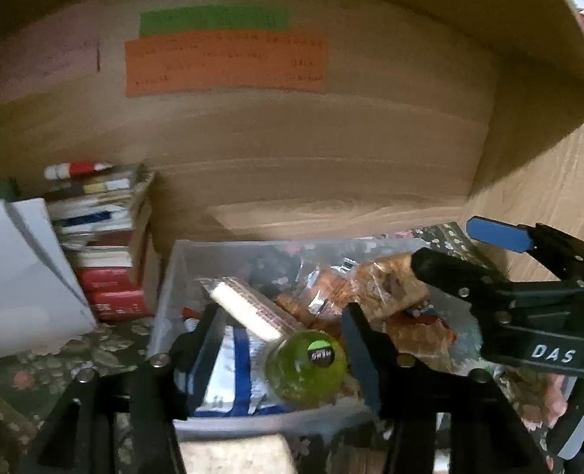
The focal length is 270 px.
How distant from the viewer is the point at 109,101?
7.60 inches

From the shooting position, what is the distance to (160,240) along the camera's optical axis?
30.3 cm

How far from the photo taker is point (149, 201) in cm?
25.7

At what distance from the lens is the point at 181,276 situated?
0.210 meters

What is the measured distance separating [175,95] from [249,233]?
19.1 cm

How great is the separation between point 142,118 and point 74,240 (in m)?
0.138

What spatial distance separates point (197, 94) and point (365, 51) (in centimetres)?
18.8

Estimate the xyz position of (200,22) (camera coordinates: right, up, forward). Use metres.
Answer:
(-0.084, 0.203, 0.179)

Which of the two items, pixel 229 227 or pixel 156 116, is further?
pixel 229 227

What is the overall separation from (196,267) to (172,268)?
0.120 ft

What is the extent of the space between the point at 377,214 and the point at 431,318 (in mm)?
203

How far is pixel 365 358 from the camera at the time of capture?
86mm

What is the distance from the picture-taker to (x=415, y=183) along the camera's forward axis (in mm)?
369

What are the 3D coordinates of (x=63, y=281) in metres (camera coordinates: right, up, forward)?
(-0.193, -0.037, 0.162)

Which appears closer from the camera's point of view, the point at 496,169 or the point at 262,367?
the point at 262,367

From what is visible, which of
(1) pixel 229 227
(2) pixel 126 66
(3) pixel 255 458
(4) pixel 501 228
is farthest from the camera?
(1) pixel 229 227

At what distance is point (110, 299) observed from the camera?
205mm

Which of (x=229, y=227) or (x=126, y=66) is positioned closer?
(x=126, y=66)

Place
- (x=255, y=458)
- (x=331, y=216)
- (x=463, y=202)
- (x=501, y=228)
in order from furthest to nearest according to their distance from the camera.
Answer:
(x=463, y=202) > (x=331, y=216) > (x=501, y=228) > (x=255, y=458)

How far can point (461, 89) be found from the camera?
28.8 cm

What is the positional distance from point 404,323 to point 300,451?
0.136 metres

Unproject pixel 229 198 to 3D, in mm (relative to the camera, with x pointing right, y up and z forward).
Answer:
(-73, 45, 303)

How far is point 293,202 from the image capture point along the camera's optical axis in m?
0.331
